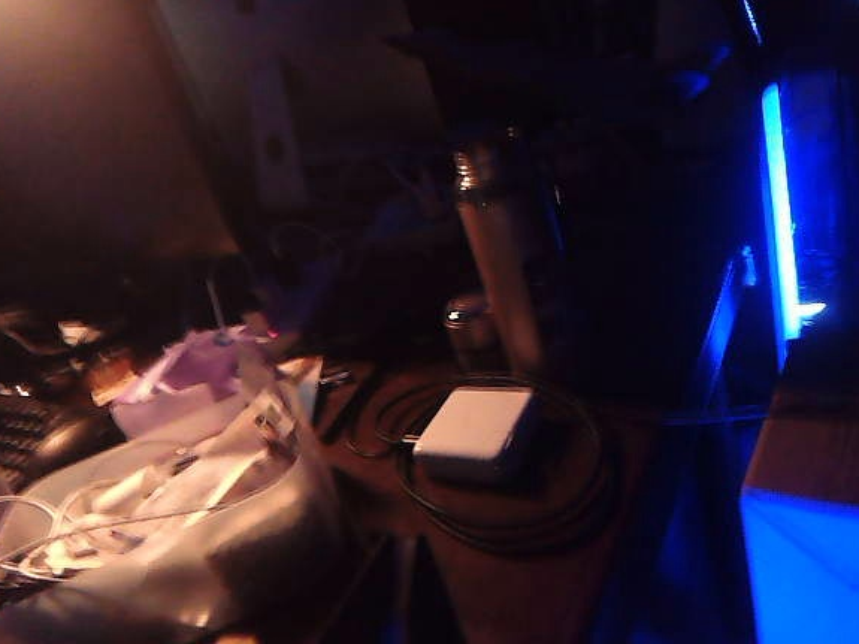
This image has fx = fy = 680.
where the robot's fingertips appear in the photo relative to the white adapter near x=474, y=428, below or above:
below
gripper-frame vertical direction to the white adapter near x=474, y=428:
down
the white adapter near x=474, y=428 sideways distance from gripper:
right: 8 mm
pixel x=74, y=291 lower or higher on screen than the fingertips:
higher
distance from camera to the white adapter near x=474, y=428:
525 mm
